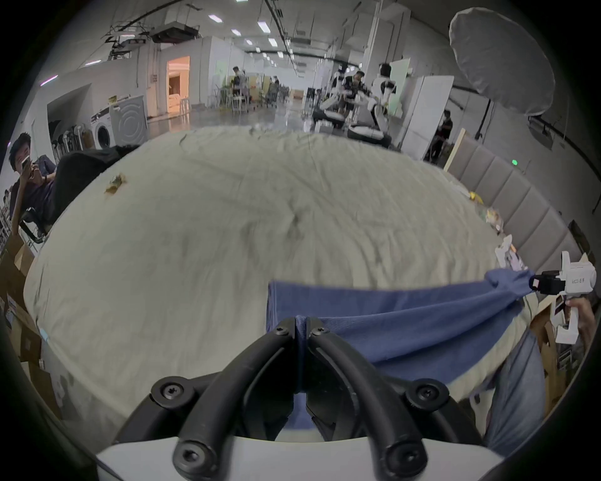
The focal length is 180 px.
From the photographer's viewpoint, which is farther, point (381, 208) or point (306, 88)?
point (306, 88)

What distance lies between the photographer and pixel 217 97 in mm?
4258

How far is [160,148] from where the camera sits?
0.532 m

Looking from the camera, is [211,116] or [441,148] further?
[211,116]

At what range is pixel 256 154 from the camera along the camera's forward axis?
50.6 cm

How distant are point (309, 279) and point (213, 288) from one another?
126mm

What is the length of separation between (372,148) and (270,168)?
26.67 inches

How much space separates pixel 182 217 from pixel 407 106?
4.318m

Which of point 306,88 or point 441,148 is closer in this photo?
point 441,148

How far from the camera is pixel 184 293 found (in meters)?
0.189

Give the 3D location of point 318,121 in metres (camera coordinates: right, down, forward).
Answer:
(0.339, -2.276, 2.906)

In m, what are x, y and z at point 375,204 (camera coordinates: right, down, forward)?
(0.180, -0.089, 0.400)

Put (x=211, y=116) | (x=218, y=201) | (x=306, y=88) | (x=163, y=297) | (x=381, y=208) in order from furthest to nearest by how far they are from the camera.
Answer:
(x=306, y=88), (x=211, y=116), (x=381, y=208), (x=218, y=201), (x=163, y=297)

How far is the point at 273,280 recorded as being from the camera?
226 mm

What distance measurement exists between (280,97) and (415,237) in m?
6.605

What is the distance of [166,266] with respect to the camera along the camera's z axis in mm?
208

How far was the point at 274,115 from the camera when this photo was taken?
3.932 meters

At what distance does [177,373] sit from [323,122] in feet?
12.402

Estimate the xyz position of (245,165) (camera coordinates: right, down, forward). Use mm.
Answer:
(-149, -205, 443)

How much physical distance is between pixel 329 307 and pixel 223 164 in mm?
451

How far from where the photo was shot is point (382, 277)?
0.253 meters

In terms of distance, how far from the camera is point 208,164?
43.3cm

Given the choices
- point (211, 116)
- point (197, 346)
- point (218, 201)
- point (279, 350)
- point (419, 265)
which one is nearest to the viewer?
point (279, 350)
